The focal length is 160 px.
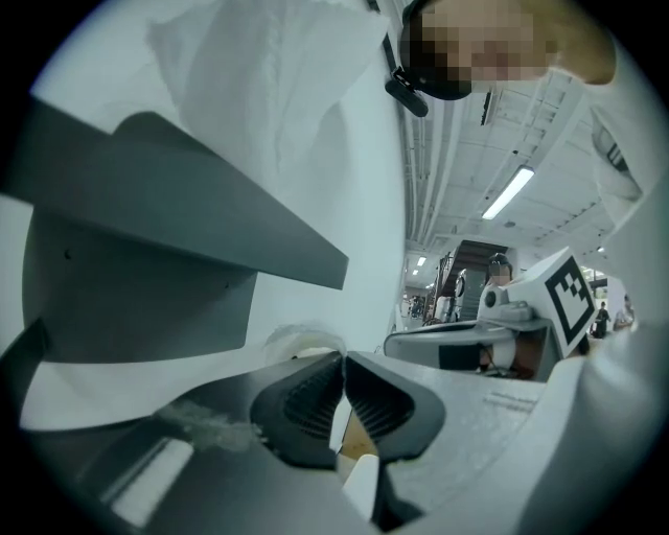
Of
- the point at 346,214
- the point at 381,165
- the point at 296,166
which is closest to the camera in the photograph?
the point at 296,166

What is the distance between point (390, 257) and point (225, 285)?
111.9 cm

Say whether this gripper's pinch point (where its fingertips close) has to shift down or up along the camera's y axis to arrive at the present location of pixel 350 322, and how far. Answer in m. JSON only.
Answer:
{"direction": "down", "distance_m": 0.104}

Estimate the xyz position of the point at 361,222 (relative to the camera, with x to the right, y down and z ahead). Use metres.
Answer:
(0.067, -0.124, 0.404)

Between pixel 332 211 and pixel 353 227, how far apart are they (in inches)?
4.40

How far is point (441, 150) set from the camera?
1.160 meters

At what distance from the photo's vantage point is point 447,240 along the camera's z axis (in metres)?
2.967

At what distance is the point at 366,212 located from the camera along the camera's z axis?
43.8 cm

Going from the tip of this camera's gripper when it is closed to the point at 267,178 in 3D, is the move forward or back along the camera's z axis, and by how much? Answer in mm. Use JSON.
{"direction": "forward", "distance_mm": 26}

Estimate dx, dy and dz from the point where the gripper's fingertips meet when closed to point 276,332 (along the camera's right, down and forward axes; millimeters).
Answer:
(-80, 25, 68)

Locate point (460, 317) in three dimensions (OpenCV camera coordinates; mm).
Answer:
(2727, 1057, 2855)

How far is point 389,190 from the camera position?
757mm

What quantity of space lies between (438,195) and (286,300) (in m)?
2.280

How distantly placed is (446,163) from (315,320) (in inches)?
73.38

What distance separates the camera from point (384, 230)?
0.728 meters

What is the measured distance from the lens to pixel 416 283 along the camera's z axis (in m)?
5.110

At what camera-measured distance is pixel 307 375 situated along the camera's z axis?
69 millimetres

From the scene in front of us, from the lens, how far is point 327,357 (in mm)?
94

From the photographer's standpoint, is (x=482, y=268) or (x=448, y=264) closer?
(x=482, y=268)

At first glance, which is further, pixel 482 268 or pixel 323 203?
pixel 482 268

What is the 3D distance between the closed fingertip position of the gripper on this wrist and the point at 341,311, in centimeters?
26.3

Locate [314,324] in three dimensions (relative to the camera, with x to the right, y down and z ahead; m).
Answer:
(-0.037, 0.095, 0.259)

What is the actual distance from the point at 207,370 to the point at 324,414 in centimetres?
10.8

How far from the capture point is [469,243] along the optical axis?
2845 millimetres

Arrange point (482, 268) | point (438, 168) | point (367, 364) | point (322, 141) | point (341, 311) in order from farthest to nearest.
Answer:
1. point (482, 268)
2. point (438, 168)
3. point (341, 311)
4. point (322, 141)
5. point (367, 364)

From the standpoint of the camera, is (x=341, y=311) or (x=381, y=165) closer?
(x=341, y=311)

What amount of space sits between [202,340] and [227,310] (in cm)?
3.2
